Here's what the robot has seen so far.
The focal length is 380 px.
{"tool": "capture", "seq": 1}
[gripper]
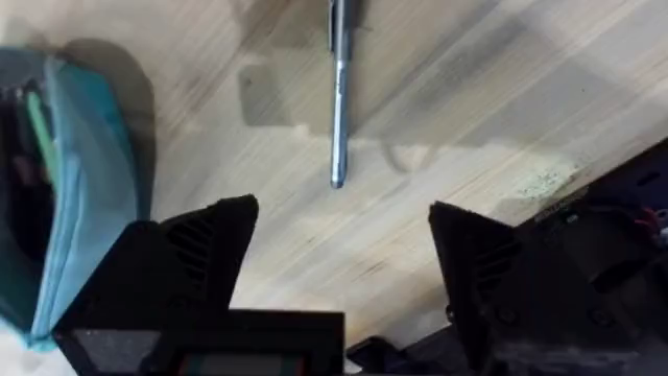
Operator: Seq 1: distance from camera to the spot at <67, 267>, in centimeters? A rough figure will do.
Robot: 24 cm.
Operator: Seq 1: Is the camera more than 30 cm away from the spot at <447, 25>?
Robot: No.
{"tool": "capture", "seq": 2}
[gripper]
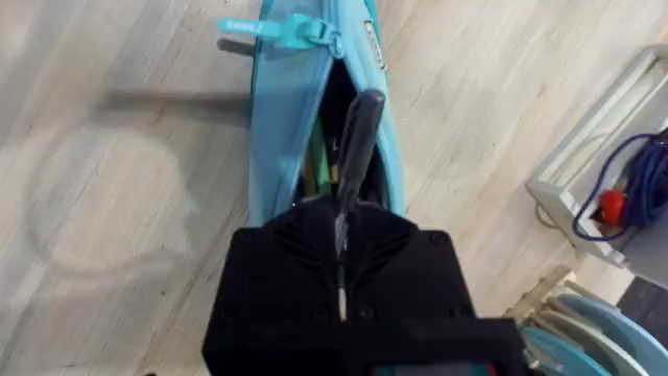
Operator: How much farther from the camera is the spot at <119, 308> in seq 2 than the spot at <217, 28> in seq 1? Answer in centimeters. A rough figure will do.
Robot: 5 cm.
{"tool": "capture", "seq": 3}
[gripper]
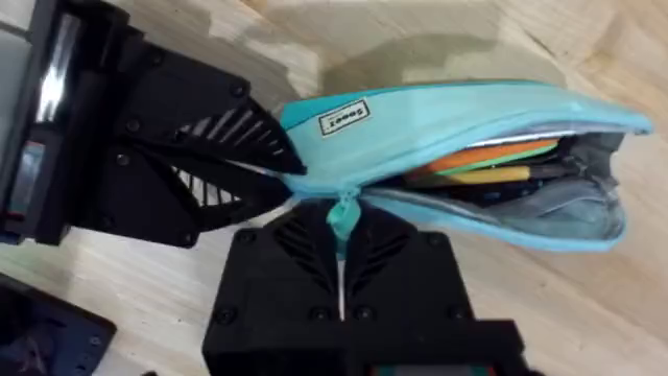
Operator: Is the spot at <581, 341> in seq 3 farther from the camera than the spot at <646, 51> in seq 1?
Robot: Yes.
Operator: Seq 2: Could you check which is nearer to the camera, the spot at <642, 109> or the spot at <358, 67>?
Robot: The spot at <358, 67>.
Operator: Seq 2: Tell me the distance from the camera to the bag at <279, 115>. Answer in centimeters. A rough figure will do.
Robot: 23 cm.
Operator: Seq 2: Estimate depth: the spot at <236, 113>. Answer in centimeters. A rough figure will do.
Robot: 28 cm.
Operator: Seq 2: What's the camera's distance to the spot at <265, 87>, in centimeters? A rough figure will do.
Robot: 24 cm.
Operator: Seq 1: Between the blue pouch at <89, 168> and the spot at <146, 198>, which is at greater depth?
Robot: The spot at <146, 198>.
